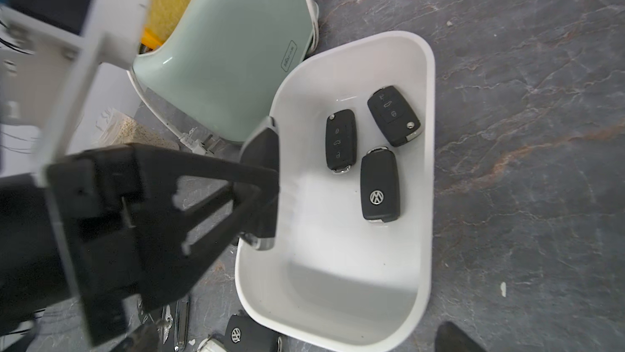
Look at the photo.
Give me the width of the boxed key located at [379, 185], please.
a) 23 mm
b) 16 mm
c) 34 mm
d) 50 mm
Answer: c)
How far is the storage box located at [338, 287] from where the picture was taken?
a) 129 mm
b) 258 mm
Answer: b)
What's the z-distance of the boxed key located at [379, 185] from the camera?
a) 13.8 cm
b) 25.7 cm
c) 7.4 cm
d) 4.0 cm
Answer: b)
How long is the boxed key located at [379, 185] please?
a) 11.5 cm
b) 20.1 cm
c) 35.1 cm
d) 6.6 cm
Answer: d)
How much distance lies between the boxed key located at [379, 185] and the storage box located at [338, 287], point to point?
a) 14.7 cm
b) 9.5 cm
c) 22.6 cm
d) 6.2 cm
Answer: b)
